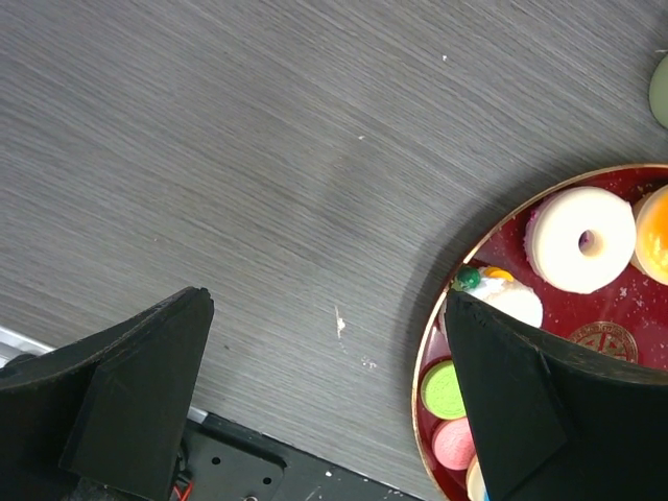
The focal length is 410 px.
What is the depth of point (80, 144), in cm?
24.5
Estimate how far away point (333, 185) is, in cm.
26.7
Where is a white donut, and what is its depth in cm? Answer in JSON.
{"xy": [590, 211], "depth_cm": 25.4}
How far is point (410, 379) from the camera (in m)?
0.30
